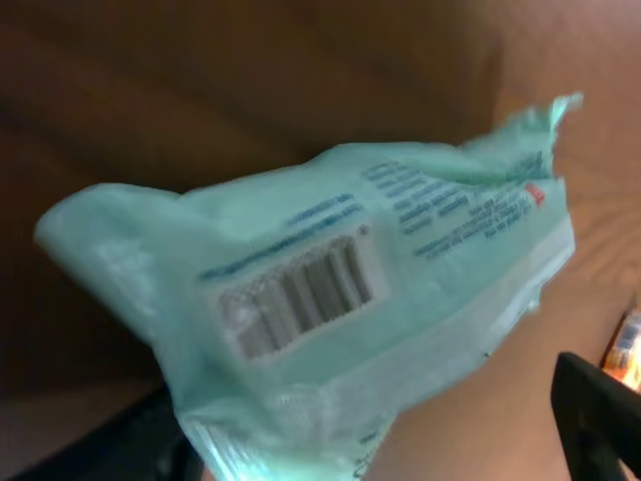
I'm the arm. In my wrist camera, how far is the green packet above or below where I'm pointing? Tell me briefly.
I'd say 1.3 in up.
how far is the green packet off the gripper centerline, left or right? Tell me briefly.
It comes to 0.3 in left.
